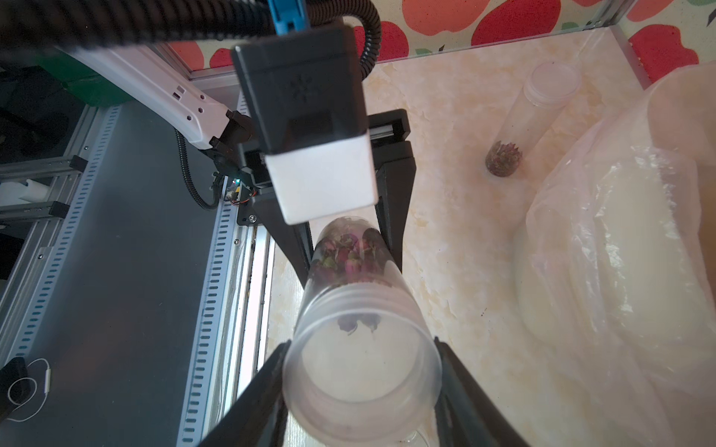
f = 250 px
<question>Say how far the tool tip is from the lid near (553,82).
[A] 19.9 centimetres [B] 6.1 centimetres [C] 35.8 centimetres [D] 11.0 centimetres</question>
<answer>C</answer>
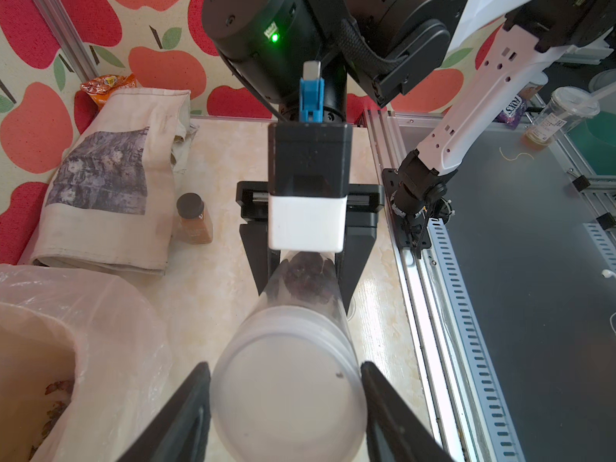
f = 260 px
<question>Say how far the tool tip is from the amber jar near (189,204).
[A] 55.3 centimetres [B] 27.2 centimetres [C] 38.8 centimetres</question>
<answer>C</answer>
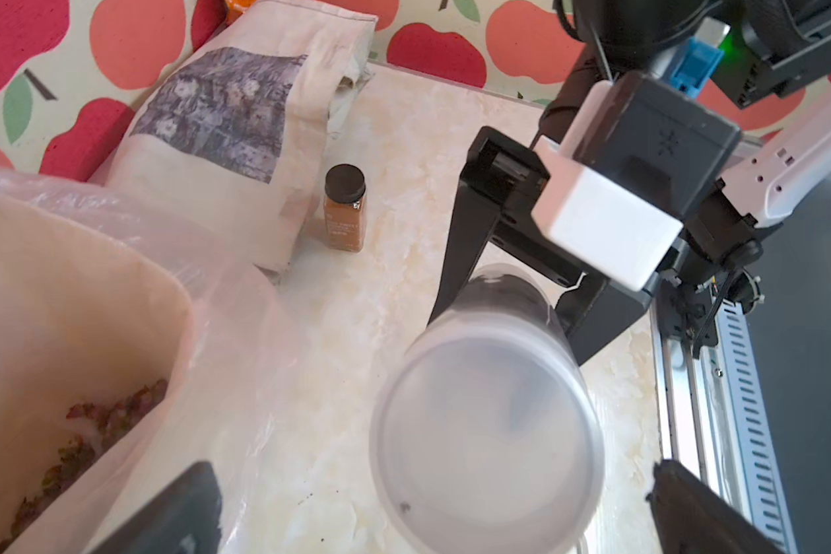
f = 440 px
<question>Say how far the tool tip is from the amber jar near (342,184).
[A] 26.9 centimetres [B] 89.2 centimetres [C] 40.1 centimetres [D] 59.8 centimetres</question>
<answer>C</answer>
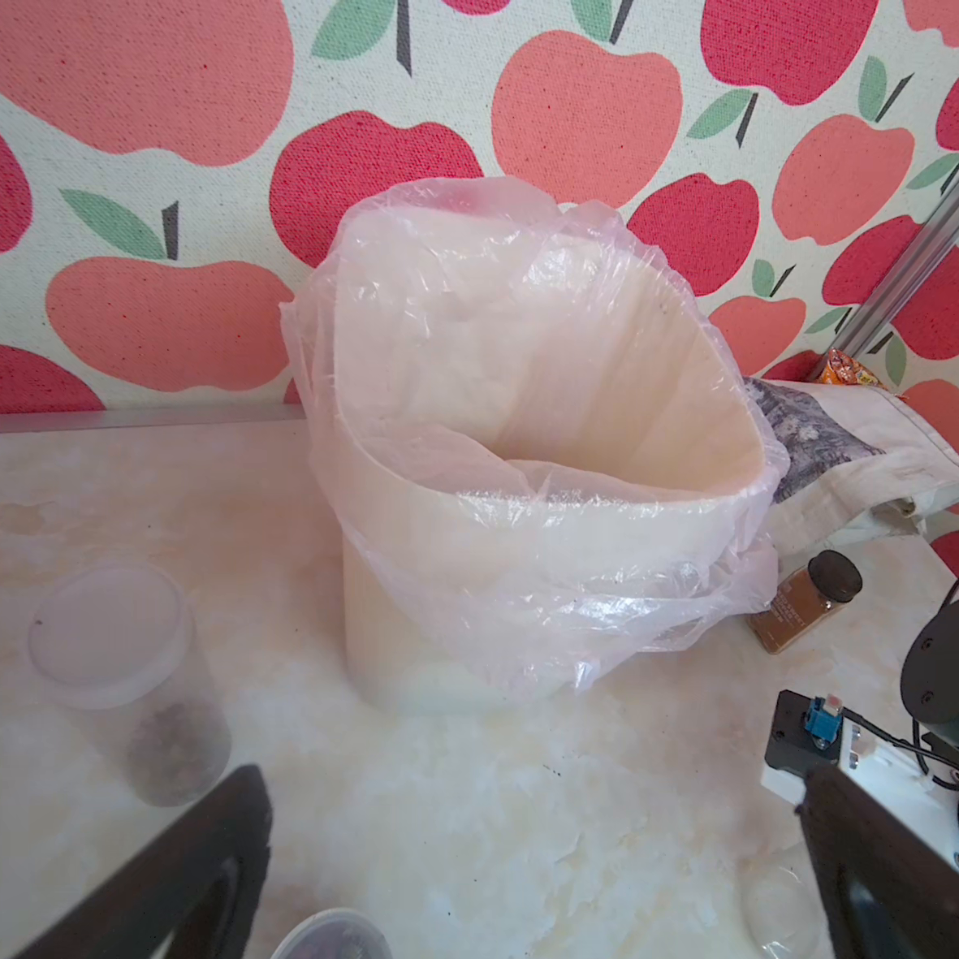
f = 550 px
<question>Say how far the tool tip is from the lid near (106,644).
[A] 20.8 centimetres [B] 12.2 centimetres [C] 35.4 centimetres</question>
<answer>A</answer>
